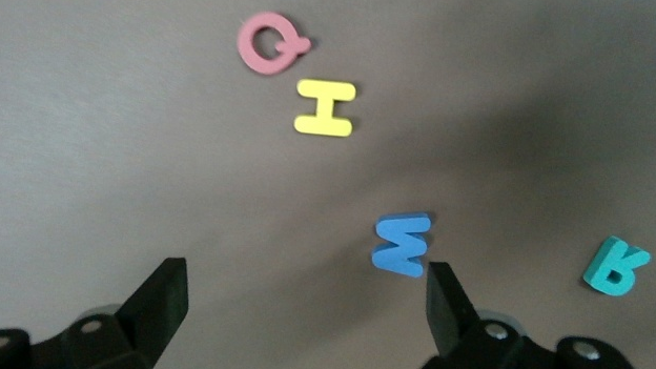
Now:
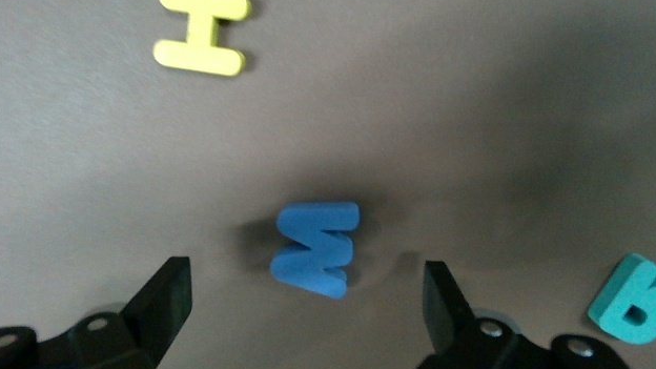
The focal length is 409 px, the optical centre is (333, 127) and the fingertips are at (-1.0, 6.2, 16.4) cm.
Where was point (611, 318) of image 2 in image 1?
[598, 279]
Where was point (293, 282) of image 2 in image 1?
[387, 268]
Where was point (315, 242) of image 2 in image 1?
[401, 241]
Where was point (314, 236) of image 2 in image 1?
[401, 237]
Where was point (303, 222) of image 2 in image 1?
[393, 228]
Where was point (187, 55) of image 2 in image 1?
[317, 125]
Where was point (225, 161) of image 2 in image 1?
[341, 190]
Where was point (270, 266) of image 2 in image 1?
[372, 258]
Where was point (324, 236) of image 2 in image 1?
[407, 236]
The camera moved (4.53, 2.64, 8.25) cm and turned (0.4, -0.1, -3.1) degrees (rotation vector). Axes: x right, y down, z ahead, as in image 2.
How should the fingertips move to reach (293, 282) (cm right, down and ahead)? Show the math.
Same point in image 1: (387, 268)
Lens distortion: small
Corrected for the turn = (387, 268) rotated by (-0.4, 0.1, 3.1) degrees = (380, 274)
Shift in x = 380 - 293 = 87 px
Pixels from centre = 380 - 333 = 47 px
Depth = (focal length * move right - pixels from centre * move ahead) / shift = (409 * 4.53 - 47 * 8.25) / 87 = (1852.77 - 387.75) / 87 = 1465.02 / 87 = 16.8 cm
Right of the camera = (x - centre x) * depth / focal length = (293 - 333) * 16.8 / 409 = -1.6 cm
Down from the camera = (y - centre y) * depth / focal length = (282 - 127) * 16.8 / 409 = 6.4 cm
From the fingertips = (right, down, depth) - fingertips = (-1.6, 6.4, 16.8) - (-1.0, 6.2, 16.4) = (-0.6, 0.2, 0.4) cm
Would the fingertips close on that exact spot? yes
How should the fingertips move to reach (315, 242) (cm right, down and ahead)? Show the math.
Same point in image 1: (401, 241)
Lens distortion: small
Corrected for the turn = (401, 241) rotated by (-0.4, 0.1, 3.1) degrees = (396, 248)
Shift in x = 396 - 315 = 81 px
Pixels from centre = 396 - 333 = 63 px
Depth = (focal length * move right - pixels from centre * move ahead) / shift = (409 * 4.53 - 63 * 8.25) / 81 = (1852.77 - 519.75) / 81 = 1333.02 / 81 = 16.5 cm
Right of the camera = (x - centre x) * depth / focal length = (315 - 333) * 16.5 / 409 = -0.7 cm
Down from the camera = (y - centre y) * depth / focal length = (242 - 127) * 16.5 / 409 = 4.6 cm
From the fingertips = (right, down, depth) - fingertips = (-0.7, 4.6, 16.5) - (-1.0, 6.2, 16.4) = (0.3, -1.6, 0.1) cm
Would the fingertips close on that exact spot? maybe
